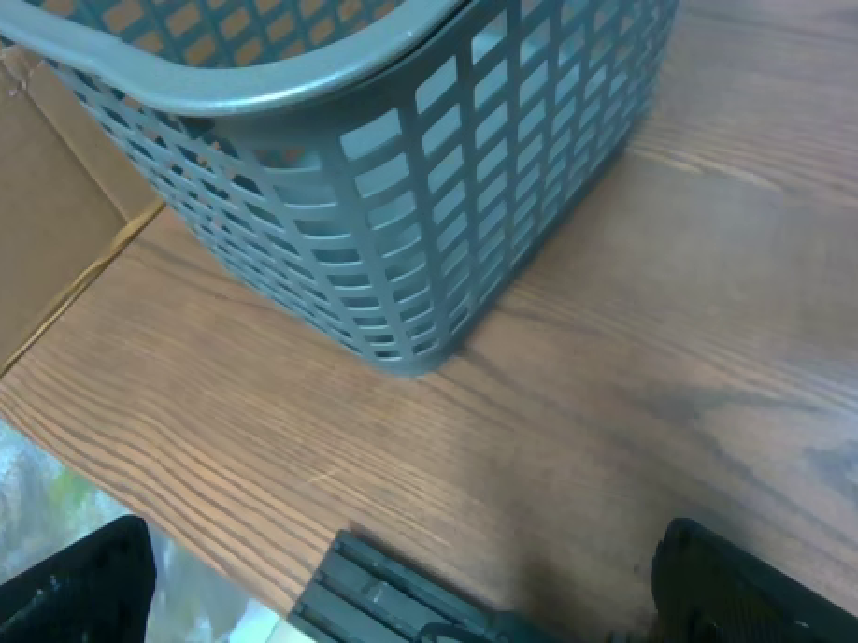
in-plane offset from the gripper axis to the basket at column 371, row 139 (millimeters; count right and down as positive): -10, -38
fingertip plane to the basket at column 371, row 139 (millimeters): 166
